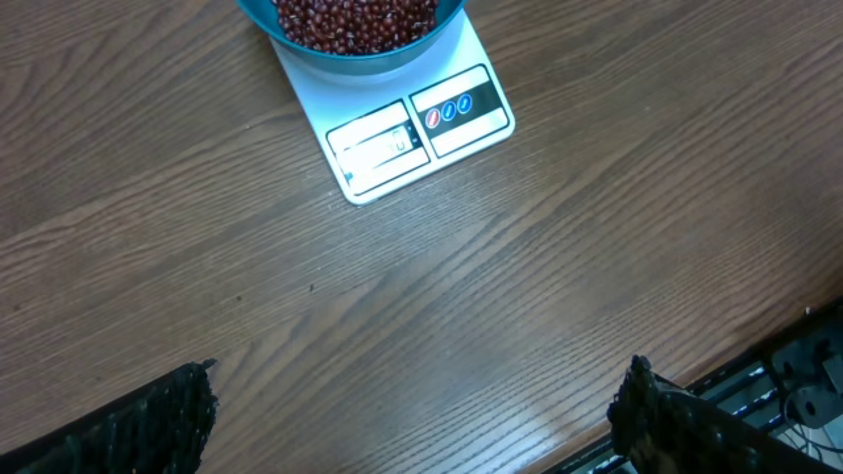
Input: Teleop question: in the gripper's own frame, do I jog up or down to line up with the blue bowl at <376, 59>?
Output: up
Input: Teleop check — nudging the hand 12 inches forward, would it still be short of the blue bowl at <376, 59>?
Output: no
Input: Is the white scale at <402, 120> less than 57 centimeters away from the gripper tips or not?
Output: yes
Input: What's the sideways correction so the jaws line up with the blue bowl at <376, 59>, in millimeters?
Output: left by 29 millimeters
